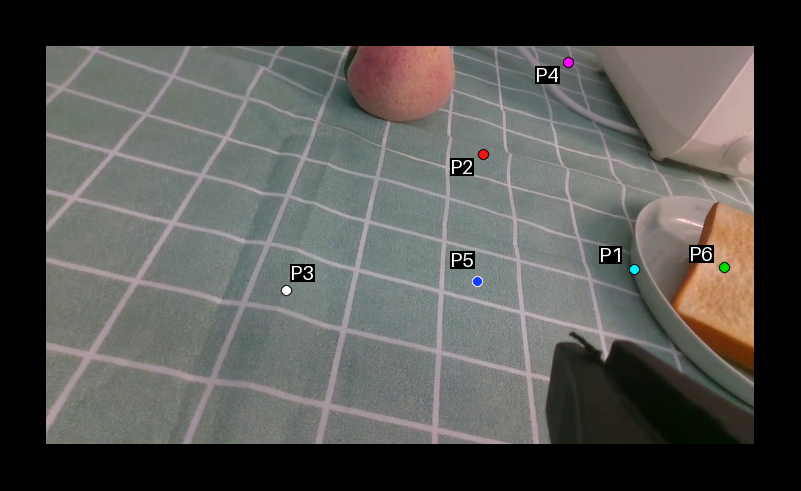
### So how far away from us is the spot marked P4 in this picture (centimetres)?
Maybe 54.9 cm.

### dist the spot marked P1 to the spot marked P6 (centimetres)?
It comes to 5.0 cm.

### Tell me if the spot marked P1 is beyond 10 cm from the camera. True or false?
True.

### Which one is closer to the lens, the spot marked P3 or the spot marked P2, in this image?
Should be the spot marked P3.

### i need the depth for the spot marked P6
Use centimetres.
Its depth is about 30.1 cm.

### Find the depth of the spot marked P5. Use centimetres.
27.1 cm, roughly.

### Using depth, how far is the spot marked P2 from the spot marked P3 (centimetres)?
Approximately 19.3 cm.

